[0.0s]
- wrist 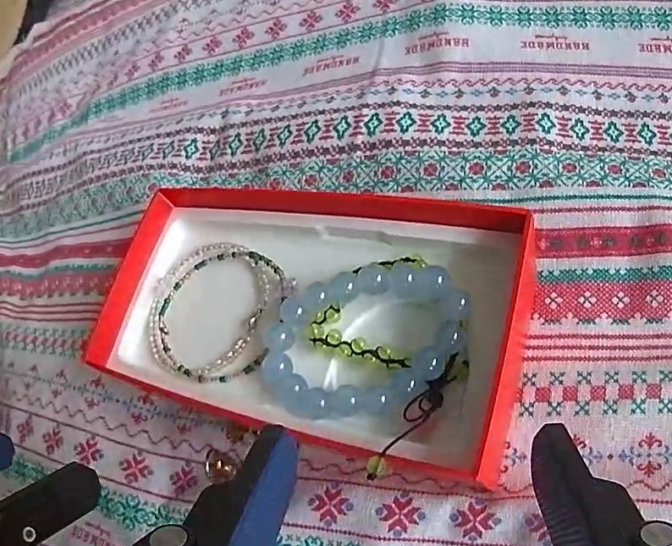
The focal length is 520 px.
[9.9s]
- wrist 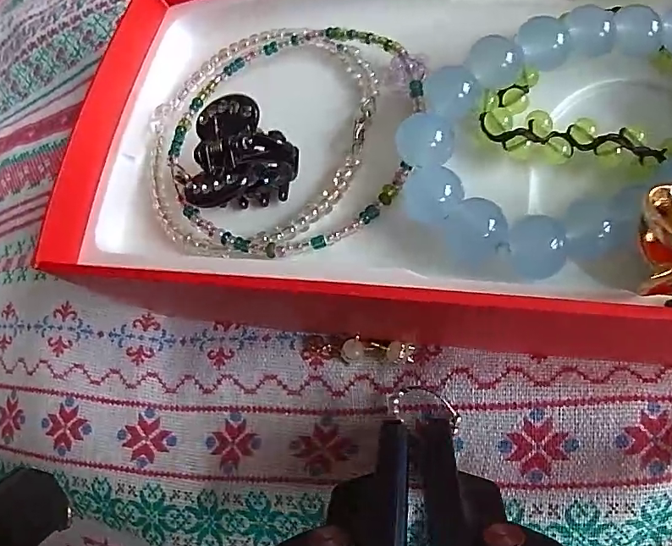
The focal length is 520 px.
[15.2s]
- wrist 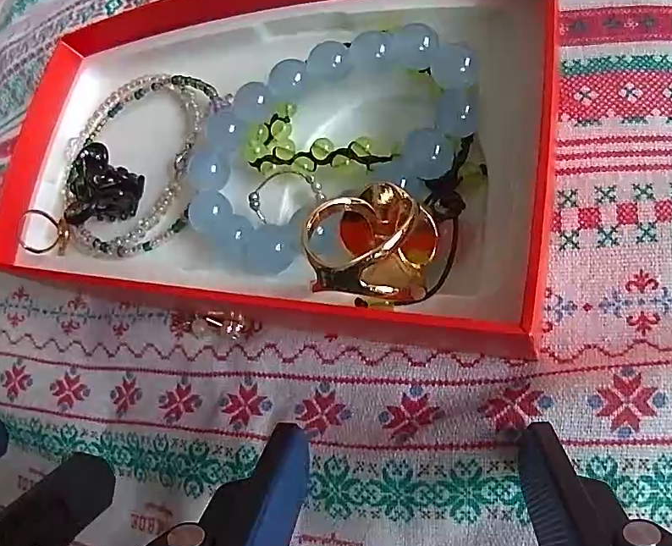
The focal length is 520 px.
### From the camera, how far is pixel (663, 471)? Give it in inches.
about 4.4 inches

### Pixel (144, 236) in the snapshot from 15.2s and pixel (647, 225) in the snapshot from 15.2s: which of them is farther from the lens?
pixel (144, 236) in the snapshot from 15.2s

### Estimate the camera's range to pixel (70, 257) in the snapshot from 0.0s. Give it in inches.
about 14.2 inches

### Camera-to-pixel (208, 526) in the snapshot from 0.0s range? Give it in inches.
about 3.2 inches

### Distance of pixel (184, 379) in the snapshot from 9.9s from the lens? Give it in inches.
about 6.5 inches

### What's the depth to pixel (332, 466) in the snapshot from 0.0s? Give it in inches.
about 9.0 inches

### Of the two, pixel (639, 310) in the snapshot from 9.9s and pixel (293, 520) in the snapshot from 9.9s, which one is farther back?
pixel (293, 520) in the snapshot from 9.9s

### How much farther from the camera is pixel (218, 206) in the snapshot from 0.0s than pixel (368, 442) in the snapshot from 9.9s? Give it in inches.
5.1 inches

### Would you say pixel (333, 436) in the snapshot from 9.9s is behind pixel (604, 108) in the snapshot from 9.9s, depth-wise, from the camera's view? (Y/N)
Y

